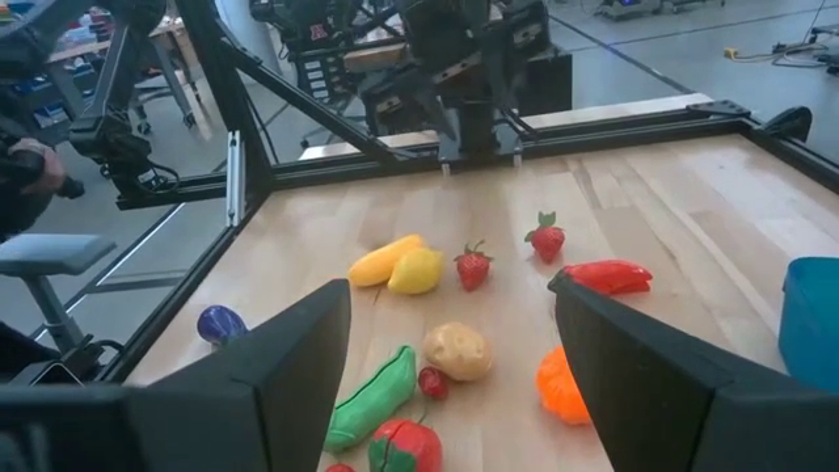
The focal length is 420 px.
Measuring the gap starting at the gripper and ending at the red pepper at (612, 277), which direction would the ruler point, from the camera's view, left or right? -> right
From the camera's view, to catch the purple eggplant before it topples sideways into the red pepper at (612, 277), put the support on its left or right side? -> right
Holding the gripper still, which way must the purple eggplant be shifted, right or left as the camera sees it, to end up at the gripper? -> right
